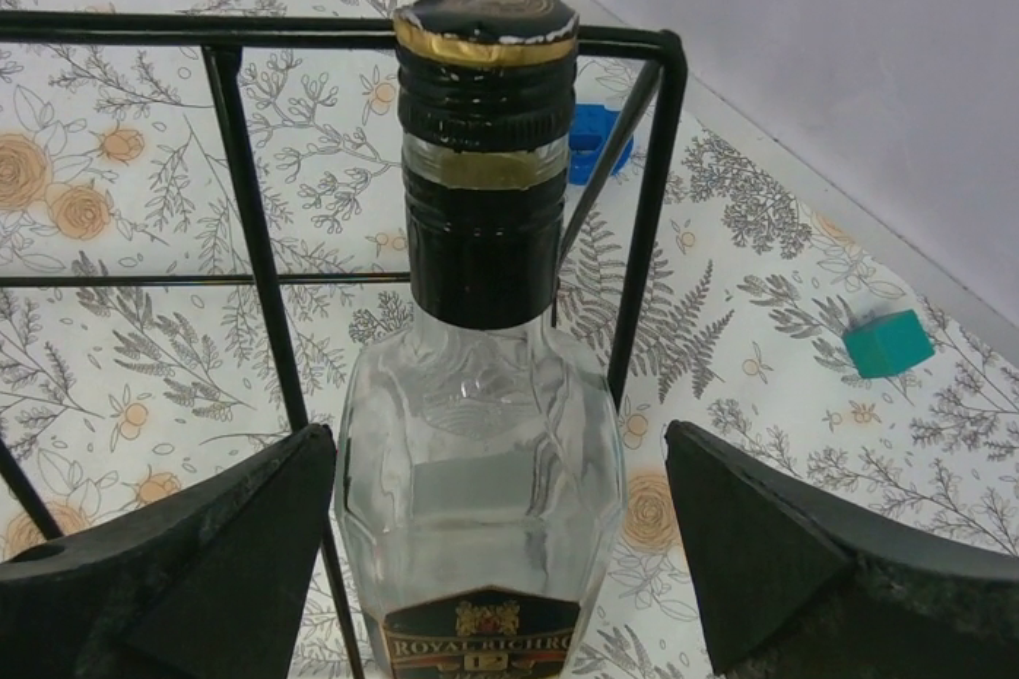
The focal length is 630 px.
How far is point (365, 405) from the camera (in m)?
0.139
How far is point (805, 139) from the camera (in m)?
0.331
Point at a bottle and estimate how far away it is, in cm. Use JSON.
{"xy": [481, 470], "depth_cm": 13.2}
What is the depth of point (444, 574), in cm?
14.4
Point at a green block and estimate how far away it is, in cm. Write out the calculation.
Pixel: (889, 346)
Opposite edges: (876, 318), (901, 372)
Size in the image = sqrt((901 - 876)**2 + (372 - 318)**2) = 60 px
True size ~ 2.9 cm
Distance = focal length * true size / size in the image = 630 * 2.9 / 60 = 30.4 cm
